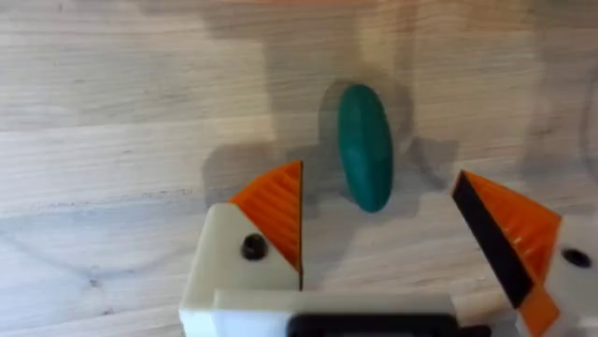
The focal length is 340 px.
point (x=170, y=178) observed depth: 218 mm
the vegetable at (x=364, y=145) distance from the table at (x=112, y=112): 149 mm
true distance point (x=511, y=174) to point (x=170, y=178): 261 mm
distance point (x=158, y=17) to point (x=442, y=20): 170 mm
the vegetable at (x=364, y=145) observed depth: 206 mm
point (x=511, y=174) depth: 275 mm
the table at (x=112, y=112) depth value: 196 mm
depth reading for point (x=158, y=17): 183 mm
